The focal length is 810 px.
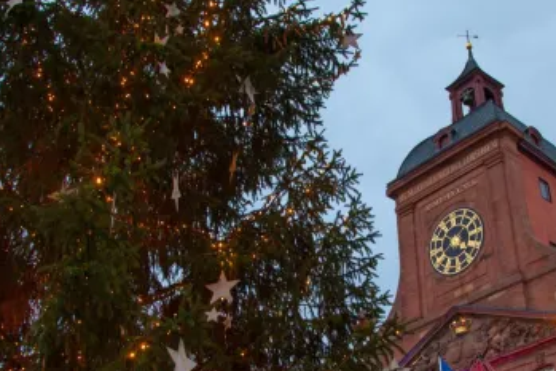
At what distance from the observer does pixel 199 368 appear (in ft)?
27.7

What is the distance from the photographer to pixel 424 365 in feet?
97.5

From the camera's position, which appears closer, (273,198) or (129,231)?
(129,231)

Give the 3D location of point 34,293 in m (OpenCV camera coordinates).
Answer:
(-2.72, 1.23, 9.23)

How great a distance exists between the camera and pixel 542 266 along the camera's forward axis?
2794cm

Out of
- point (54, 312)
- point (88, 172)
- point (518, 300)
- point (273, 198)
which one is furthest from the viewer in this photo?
point (518, 300)

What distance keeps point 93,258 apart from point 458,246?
26.0m

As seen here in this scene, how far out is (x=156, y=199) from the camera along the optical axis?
31.7 ft

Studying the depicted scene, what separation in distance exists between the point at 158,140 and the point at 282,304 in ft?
7.54

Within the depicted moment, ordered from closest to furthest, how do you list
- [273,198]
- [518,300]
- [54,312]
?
[54,312], [273,198], [518,300]

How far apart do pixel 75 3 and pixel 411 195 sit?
25480mm

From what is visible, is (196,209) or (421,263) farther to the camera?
(421,263)

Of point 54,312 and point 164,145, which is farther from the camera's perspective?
point 164,145

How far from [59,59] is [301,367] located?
14.3 feet

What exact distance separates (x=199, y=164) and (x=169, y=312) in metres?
2.11

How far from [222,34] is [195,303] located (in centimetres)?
367

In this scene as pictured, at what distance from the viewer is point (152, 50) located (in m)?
9.04

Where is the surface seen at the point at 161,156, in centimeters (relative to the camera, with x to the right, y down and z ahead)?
(-129, -31, 927)

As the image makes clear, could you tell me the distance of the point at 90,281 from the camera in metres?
7.00

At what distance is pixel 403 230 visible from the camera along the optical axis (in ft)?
112

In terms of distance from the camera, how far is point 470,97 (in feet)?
117

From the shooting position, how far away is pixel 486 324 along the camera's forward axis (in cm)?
2843

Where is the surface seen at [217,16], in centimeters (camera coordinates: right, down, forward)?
(-72, -203, 1014)
